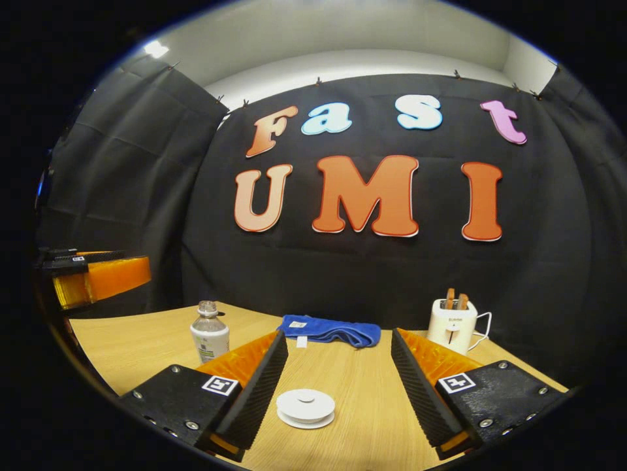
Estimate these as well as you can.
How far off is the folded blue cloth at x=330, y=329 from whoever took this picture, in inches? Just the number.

23.4

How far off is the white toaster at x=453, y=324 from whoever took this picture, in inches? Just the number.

13.8

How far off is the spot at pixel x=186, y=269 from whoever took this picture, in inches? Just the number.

38.7

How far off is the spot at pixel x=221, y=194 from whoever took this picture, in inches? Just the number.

39.2

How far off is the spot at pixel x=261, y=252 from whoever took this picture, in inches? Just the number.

32.7

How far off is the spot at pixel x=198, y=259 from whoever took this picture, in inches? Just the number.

38.2

